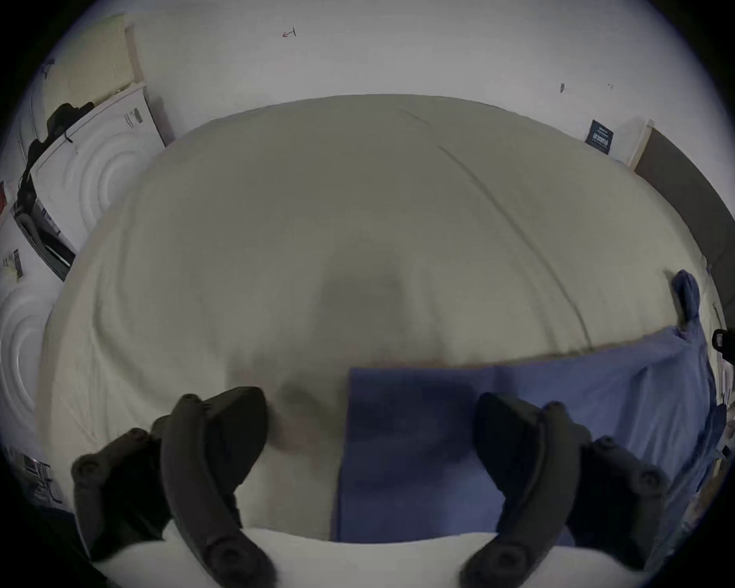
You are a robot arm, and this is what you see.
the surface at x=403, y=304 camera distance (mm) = 122
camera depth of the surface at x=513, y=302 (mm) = 119
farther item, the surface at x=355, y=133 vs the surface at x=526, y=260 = surface at x=355, y=133
